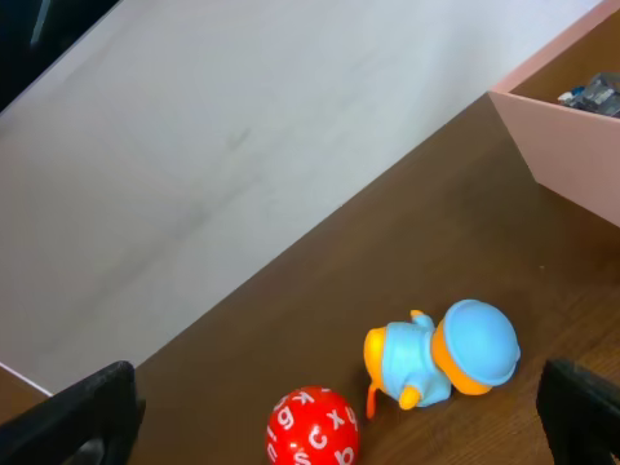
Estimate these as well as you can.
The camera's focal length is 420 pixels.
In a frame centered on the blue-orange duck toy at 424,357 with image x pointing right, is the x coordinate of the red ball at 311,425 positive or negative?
negative

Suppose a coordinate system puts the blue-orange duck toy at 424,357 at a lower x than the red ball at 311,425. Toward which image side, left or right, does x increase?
left

